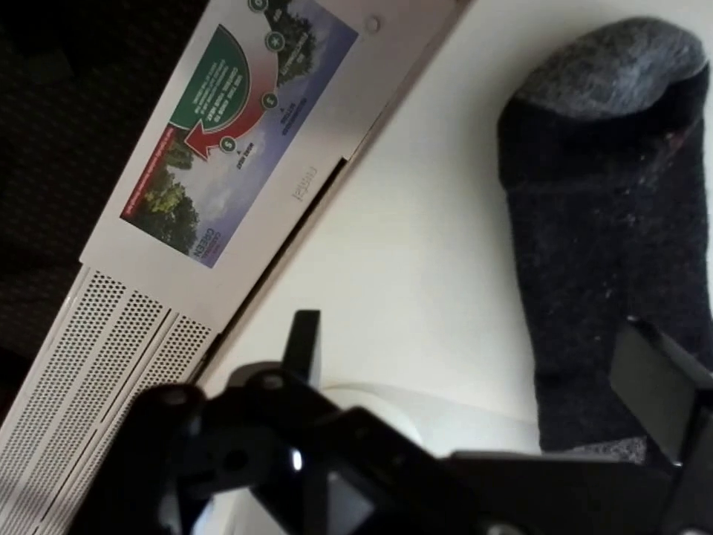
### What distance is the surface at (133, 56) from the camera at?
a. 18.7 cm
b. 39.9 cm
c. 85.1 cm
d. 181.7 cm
c.

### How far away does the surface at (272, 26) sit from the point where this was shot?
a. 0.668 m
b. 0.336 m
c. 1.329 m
b.

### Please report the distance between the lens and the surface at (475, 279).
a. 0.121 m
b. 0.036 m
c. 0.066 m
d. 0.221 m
d.

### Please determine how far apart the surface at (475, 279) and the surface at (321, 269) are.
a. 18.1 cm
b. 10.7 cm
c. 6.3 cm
c.

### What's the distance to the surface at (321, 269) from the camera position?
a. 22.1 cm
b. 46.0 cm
a.

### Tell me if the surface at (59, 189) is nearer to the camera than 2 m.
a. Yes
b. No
a.

